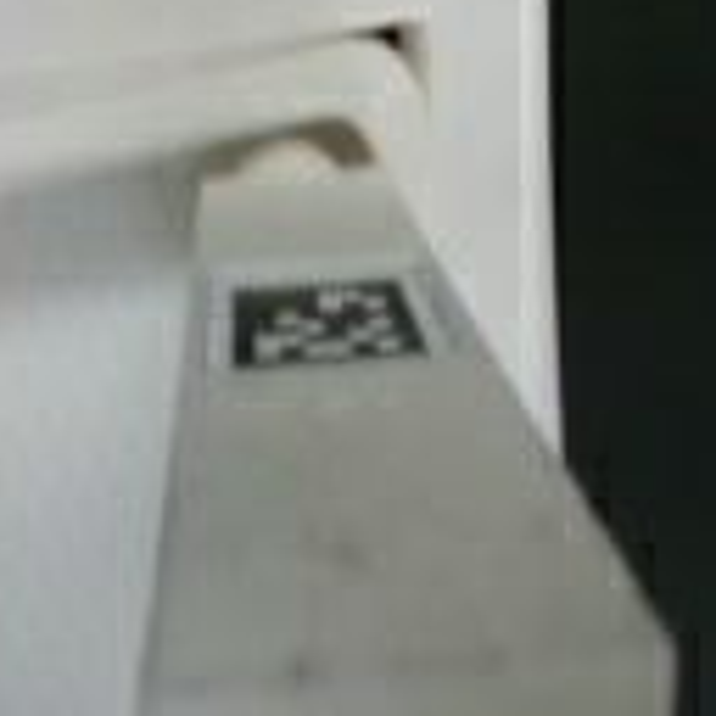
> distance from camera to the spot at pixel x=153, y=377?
~17.7 centimetres
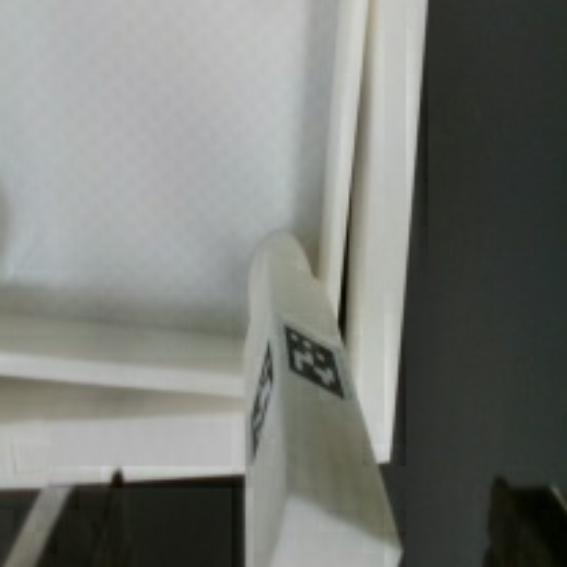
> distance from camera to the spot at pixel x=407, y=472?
~26.8 centimetres
